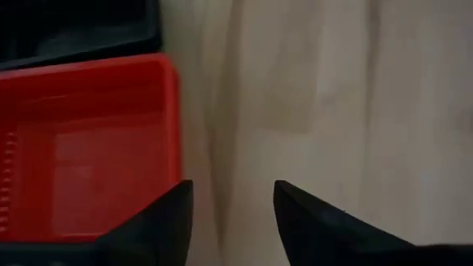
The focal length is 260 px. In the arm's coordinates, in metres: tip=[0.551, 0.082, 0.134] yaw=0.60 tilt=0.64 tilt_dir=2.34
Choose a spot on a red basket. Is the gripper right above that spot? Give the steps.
Red basket: pixel (67, 128)
Spot straight below the gripper: (244, 210)
Offset right in the picture ≈ -0.142 m
Offset up in the picture ≈ 0.065 m
Picture right, in the arm's axes = (cos(yaw), sin(yaw)) = (cos(0.60), sin(0.60)) = (0.825, 0.565)
Picture up, in the arm's axes = (-sin(yaw), cos(yaw)) = (-0.565, 0.825)
Move = offset right * picture right + offset up * picture up = -0.142 * (0.825, 0.565) + 0.065 * (-0.565, 0.825) = (-0.154, -0.027) m
Goal = tip + move = (0.551, 0.082) + (-0.154, -0.027) = (0.397, 0.055) m
Length of the move = sqrt((-0.154)^2 + (-0.027)^2) = 0.156 m
Lined up (within 0.02 m)? 0.156 >= 0.02, so no
